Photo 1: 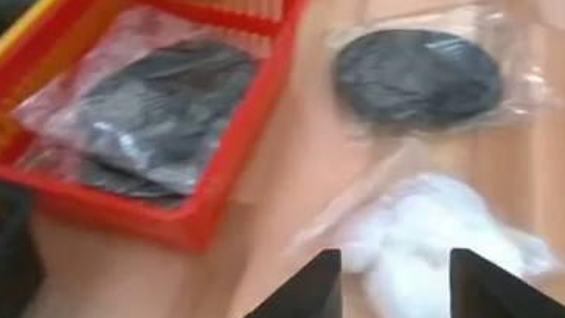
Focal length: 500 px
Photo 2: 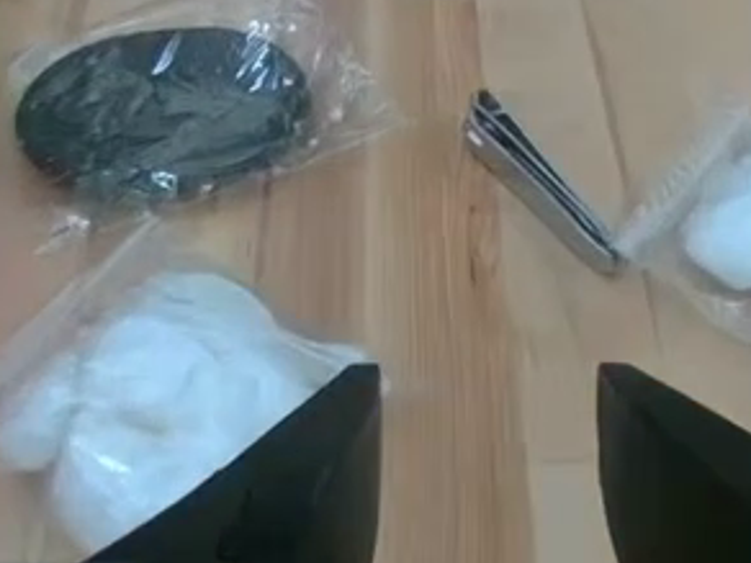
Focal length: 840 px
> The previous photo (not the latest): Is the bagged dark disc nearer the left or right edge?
right
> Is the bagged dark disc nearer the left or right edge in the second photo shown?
left
